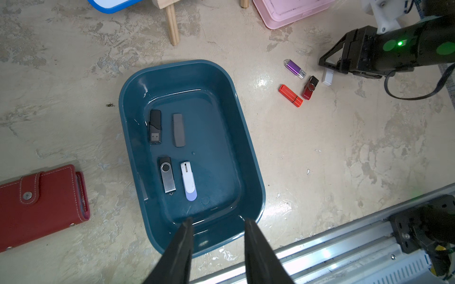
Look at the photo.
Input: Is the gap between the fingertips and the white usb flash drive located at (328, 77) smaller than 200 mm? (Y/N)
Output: N
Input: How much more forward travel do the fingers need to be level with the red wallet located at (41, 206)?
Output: 8.7 cm
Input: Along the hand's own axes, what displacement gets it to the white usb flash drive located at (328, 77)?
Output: 24.9 cm right, 4.0 cm up, 32.7 cm forward
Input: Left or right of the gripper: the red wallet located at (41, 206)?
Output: Left
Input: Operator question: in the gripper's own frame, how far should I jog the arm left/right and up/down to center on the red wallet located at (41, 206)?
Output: 23.8 cm left, 8.3 cm down
